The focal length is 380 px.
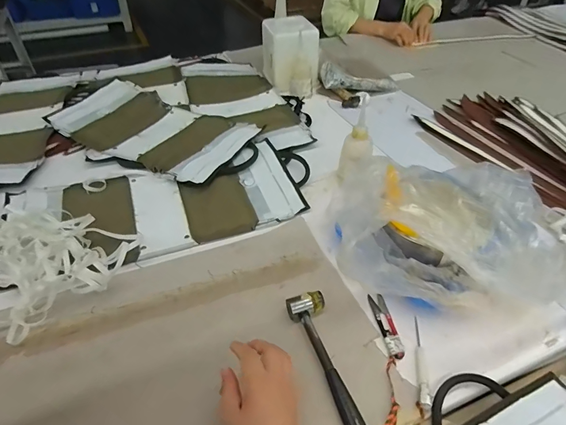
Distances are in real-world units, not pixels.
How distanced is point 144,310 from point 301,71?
74.3cm

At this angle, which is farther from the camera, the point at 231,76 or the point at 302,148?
the point at 231,76

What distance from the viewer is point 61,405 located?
0.454 m

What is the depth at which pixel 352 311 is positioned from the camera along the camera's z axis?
54.6cm

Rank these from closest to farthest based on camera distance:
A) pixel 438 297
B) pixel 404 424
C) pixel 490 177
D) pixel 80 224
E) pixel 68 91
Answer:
pixel 404 424, pixel 438 297, pixel 490 177, pixel 80 224, pixel 68 91

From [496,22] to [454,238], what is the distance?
160.3cm

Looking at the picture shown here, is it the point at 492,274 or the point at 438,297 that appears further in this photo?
the point at 438,297

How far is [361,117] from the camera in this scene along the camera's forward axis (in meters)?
0.706

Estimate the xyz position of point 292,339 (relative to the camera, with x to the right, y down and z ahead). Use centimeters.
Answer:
(1.3, 17.2, 51.2)

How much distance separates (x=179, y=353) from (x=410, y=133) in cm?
71.5

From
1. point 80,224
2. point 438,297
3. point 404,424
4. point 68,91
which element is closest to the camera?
point 404,424

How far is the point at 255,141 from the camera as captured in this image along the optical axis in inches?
32.97

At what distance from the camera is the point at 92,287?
52.8 centimetres

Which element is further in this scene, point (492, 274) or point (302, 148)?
point (302, 148)

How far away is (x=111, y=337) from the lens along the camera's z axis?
1.700ft

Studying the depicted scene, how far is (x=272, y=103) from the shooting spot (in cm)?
102.4

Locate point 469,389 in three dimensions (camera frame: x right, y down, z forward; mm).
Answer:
(229, 217, 463)

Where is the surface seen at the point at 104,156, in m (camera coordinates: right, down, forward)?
(-0.392, -0.122, 0.826)

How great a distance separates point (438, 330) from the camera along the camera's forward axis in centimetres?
52.3

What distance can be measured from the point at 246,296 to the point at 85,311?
23.1 centimetres

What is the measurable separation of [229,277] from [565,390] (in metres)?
0.457

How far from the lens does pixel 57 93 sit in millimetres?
1034

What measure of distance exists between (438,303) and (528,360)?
13.4 cm
